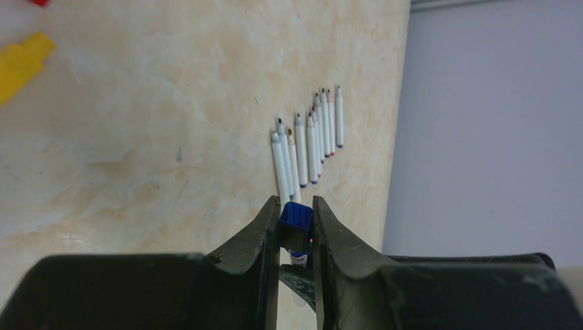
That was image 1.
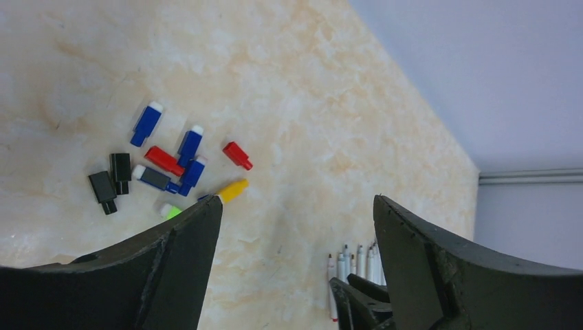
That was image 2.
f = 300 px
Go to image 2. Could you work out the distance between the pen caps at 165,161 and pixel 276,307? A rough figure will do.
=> Approx. 202 millimetres.
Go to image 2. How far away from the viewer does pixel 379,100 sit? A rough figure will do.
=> Approx. 506 millimetres.
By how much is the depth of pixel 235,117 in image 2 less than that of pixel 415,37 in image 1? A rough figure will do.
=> 433 millimetres.
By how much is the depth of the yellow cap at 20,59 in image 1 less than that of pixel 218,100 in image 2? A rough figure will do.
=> 186 millimetres.
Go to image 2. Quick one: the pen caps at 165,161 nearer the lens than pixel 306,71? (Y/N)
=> Y.
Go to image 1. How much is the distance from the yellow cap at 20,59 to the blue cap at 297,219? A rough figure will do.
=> Approx. 131 millimetres.
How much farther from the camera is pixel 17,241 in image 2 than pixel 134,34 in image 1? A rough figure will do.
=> 32 millimetres.
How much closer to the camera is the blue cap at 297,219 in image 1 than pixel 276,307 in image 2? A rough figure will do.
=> 209 millimetres.
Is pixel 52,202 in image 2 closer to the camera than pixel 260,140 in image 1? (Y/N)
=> Y.
